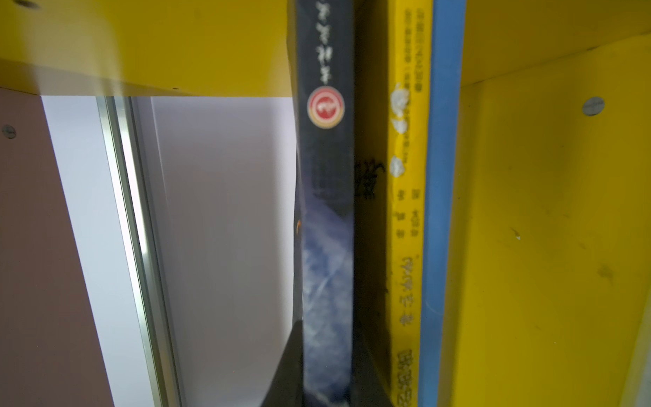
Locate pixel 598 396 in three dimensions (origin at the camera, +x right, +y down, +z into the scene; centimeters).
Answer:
(16.5, 10.9, 14.7)

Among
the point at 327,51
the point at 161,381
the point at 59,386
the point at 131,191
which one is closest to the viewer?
the point at 327,51

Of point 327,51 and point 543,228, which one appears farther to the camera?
point 543,228

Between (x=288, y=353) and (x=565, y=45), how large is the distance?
19.5cm

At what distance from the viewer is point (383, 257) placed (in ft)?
0.261

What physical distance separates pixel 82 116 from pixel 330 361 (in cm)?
39.2

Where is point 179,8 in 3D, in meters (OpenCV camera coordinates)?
(-0.052, -0.066, 0.082)

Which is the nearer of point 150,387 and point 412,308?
point 412,308

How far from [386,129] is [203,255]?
0.373 meters

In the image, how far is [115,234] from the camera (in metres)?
0.326

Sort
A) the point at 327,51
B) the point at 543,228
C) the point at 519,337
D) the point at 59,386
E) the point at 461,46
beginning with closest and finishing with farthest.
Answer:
the point at 327,51 → the point at 461,46 → the point at 543,228 → the point at 519,337 → the point at 59,386

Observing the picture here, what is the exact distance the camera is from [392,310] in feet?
0.263

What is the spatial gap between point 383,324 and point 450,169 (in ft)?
0.181

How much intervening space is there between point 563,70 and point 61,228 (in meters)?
0.420

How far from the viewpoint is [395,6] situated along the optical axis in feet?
0.205

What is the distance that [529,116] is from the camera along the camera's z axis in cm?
16.7

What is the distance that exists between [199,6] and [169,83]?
126 millimetres

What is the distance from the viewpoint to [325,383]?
0.210ft

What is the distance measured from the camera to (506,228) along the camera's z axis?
0.192m

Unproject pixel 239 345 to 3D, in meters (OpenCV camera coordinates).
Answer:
(-0.146, 0.225, 0.409)

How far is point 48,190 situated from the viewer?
0.213 meters

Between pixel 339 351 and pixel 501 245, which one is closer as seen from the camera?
pixel 339 351

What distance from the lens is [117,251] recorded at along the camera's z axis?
0.332 m
